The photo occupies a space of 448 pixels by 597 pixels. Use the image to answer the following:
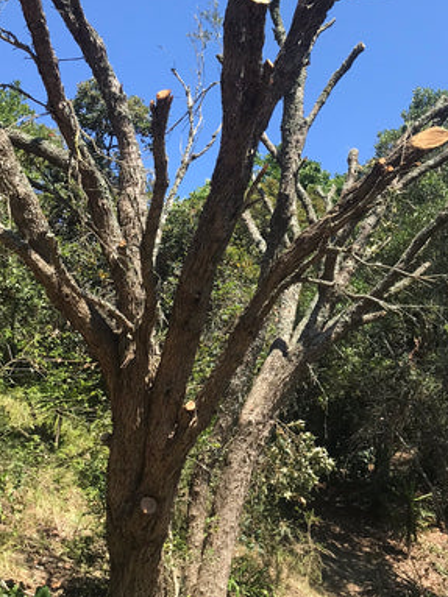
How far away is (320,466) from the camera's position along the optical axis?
22.0ft

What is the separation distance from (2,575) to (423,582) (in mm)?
6763

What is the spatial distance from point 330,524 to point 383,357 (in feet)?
12.0

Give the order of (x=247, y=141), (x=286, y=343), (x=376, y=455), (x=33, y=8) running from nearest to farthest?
(x=247, y=141)
(x=33, y=8)
(x=286, y=343)
(x=376, y=455)

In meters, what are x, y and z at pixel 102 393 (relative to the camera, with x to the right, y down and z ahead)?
(-1.18, 0.91, 6.08)

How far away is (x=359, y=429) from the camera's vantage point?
9.96 metres

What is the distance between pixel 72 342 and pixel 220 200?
4.33m

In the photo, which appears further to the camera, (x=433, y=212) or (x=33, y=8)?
(x=433, y=212)

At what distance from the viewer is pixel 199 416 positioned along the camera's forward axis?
3.80m

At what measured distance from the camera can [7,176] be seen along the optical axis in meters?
3.95

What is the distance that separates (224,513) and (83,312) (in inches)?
90.8

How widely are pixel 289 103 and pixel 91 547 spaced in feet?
15.3

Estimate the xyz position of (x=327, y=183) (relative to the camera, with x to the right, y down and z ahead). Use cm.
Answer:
(325, -366, 1963)

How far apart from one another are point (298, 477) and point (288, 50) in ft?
14.0

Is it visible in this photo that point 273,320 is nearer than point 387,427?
Yes

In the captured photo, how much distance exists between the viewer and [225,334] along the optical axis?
259 inches

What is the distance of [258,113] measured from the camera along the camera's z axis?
3298 mm

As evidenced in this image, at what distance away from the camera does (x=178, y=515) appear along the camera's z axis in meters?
6.46

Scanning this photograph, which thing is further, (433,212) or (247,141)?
(433,212)

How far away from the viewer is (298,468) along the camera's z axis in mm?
6294

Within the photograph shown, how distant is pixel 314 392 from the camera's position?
1124cm

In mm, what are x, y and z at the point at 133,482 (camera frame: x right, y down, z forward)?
(-575, 1163, 4025)

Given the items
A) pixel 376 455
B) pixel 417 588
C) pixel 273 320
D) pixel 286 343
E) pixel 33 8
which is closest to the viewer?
pixel 33 8
